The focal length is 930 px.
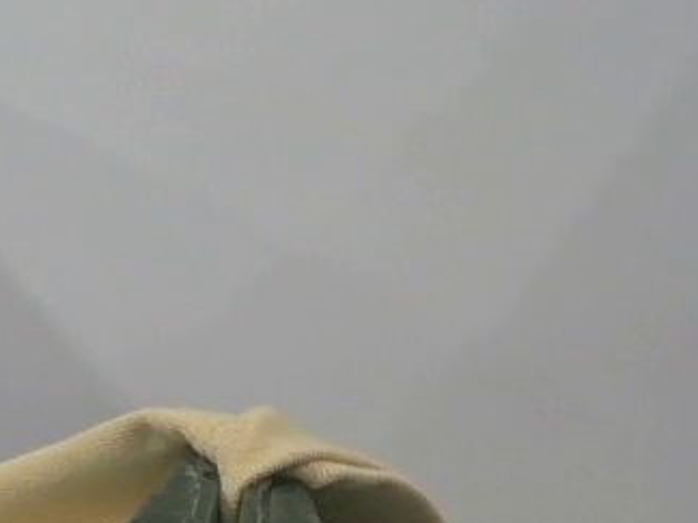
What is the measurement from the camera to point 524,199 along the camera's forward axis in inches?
30.42

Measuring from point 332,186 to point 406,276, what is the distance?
0.102 m

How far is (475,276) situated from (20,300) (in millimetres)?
493

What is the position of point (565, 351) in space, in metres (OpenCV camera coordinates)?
(0.180, 0.078, 0.794)

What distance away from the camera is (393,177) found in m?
0.804

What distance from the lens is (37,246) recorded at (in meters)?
0.946

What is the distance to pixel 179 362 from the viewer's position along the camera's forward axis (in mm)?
925

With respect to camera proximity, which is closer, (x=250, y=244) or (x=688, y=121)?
(x=688, y=121)

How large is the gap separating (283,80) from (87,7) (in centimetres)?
20.4

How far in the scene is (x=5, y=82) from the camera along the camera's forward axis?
907 millimetres

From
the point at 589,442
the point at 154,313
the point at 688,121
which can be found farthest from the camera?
the point at 154,313

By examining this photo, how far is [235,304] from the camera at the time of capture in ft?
2.908

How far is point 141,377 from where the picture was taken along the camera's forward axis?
3.110ft

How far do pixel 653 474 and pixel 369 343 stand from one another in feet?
0.880

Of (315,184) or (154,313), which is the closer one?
(315,184)

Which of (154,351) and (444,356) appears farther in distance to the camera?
(154,351)

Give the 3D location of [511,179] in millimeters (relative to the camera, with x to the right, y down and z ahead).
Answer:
(129, -64, 772)

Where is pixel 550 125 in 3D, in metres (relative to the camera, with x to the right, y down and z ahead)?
(0.155, -0.104, 0.752)

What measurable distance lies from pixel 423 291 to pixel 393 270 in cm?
3.3

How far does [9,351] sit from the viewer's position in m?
0.997

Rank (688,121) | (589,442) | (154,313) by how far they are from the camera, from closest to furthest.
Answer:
1. (688,121)
2. (589,442)
3. (154,313)

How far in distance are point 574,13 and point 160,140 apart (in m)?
0.377

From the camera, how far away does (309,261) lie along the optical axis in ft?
2.786
